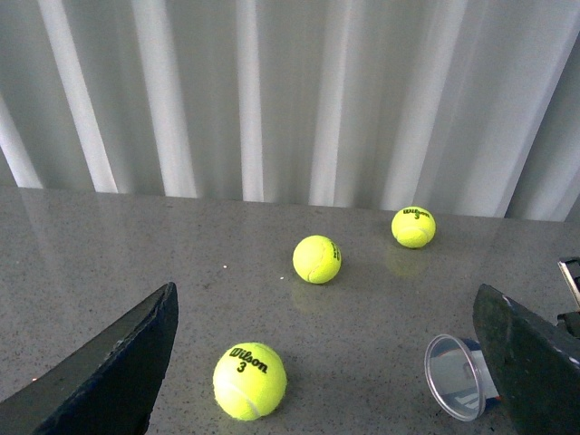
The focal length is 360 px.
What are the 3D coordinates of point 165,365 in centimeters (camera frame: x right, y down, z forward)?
(-3.2, 3.6, 9.2)

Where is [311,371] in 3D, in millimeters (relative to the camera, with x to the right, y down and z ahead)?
(23, 160, 390)

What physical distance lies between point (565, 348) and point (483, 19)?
613 mm

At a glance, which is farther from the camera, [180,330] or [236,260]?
[236,260]

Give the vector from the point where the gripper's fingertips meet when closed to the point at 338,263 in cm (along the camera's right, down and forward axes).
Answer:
(5.7, 3.4, 39.0)

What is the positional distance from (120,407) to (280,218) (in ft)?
1.953

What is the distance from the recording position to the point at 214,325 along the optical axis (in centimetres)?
43.6

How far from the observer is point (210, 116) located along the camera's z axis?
643mm

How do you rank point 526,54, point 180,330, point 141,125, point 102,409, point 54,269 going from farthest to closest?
point 141,125 → point 526,54 → point 54,269 → point 180,330 → point 102,409

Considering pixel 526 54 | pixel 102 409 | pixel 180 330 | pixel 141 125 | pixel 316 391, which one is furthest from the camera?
pixel 141 125

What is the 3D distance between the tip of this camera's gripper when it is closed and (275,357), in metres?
0.264

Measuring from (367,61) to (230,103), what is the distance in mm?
236

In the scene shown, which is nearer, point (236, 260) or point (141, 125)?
point (236, 260)

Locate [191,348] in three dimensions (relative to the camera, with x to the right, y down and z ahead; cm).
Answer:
(-11.0, 14.2, 40.6)

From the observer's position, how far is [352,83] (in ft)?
1.895

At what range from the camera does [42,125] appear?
66.5cm

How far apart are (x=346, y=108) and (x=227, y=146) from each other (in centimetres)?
22.6

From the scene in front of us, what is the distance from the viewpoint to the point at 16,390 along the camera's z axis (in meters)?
0.351

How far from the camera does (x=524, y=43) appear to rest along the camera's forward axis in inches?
21.54

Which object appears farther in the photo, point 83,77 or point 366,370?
point 83,77

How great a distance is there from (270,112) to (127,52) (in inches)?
9.87

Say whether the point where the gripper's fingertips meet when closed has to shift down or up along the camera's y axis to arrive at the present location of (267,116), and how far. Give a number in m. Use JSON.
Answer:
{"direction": "up", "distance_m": 0.201}

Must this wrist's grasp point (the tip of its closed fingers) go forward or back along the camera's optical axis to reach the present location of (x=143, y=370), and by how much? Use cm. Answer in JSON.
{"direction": "back", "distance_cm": 2.1}

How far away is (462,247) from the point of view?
62.2cm

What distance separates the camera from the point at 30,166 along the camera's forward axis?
691 mm

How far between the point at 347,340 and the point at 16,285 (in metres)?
0.436

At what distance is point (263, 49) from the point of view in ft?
1.801
